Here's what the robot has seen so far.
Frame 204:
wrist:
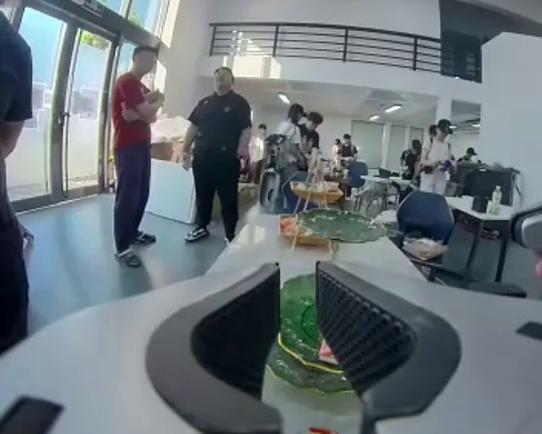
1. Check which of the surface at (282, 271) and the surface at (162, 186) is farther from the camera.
surface at (162, 186)
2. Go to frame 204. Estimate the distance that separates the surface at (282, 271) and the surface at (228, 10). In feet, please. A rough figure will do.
18
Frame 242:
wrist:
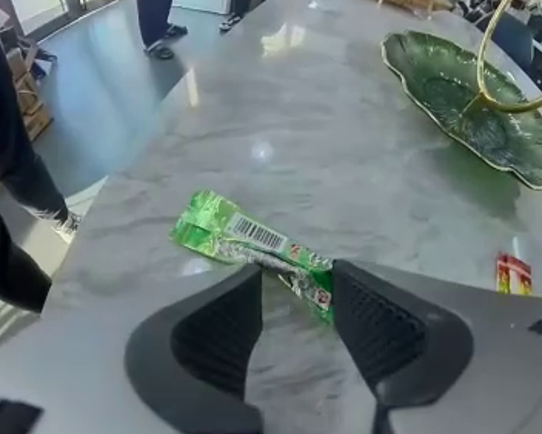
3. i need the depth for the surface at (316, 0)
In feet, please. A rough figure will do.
1
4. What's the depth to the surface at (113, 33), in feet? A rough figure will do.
5
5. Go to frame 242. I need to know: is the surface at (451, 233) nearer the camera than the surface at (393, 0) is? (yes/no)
yes
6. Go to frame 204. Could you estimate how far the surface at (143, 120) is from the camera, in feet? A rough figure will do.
5
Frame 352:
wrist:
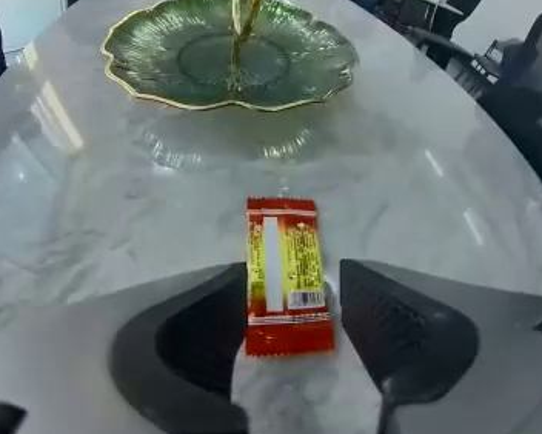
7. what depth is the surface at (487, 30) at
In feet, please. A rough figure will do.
5
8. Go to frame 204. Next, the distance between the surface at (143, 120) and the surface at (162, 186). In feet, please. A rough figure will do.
4
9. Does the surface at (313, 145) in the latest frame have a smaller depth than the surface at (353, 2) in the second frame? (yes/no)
yes
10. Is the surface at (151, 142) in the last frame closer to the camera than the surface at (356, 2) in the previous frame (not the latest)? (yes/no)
yes
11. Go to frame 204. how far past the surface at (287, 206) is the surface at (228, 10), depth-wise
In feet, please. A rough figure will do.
4
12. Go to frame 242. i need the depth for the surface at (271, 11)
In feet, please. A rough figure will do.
1
